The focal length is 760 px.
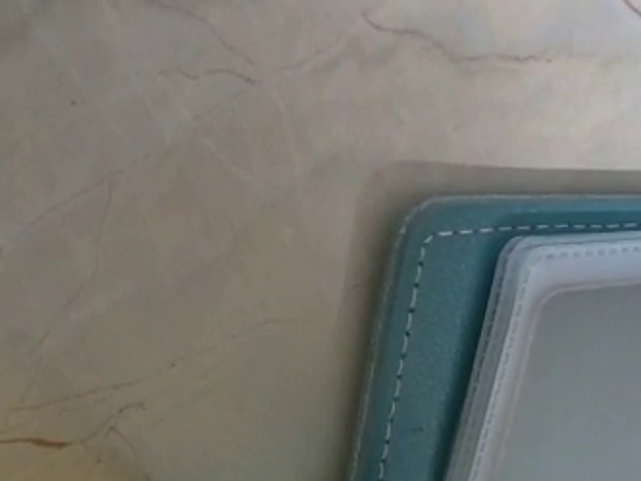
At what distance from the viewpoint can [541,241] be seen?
0.296ft

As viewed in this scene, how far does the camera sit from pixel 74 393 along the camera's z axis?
0.078 metres

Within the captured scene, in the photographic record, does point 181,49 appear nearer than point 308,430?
Yes

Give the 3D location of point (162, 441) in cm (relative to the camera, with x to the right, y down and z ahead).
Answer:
(-1.8, 2.3, 8.5)

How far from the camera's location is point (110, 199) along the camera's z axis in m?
0.072

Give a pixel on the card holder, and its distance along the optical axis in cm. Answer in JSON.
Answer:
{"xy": [409, 341], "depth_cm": 9.0}

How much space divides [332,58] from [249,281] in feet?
0.083

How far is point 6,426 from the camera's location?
0.076m

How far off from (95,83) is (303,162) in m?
0.023

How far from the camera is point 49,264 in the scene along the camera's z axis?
0.072 meters

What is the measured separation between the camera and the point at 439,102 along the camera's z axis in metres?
0.086

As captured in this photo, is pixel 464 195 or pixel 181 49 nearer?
pixel 181 49

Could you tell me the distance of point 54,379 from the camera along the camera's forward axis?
0.076 meters

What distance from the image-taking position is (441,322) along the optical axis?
9.0 cm

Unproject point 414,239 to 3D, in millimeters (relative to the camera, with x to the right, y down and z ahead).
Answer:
(10, 0, 86)
